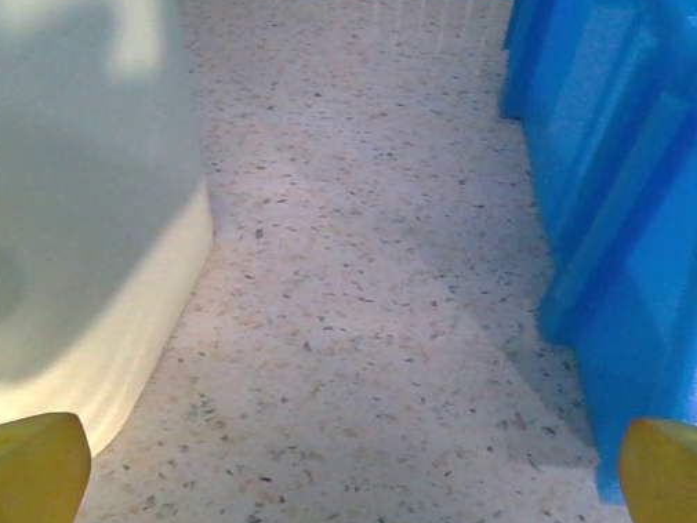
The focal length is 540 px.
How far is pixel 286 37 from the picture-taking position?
328 millimetres

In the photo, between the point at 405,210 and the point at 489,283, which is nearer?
the point at 489,283

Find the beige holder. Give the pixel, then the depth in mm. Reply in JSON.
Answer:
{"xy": [26, 195], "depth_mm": 104}

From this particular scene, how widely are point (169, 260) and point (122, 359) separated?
0.113 ft

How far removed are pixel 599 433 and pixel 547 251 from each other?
80 mm

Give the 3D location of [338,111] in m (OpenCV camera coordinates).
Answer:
(-0.005, -0.079, 0.280)

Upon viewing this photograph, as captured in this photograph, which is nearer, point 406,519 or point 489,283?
point 406,519

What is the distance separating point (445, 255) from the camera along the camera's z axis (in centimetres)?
21.7

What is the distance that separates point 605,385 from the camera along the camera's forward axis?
6.26 inches

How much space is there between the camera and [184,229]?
18.1cm

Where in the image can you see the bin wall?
(620, 167)

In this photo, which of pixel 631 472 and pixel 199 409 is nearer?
pixel 631 472

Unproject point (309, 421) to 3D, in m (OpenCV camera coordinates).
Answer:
(-0.012, 0.050, 0.171)

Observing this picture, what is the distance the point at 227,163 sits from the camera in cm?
24.9

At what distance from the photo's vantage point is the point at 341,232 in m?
0.224

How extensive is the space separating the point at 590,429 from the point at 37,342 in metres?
0.160

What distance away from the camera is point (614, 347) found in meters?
0.152

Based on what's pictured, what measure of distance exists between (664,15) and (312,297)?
0.137 meters

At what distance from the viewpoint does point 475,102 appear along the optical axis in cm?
28.8
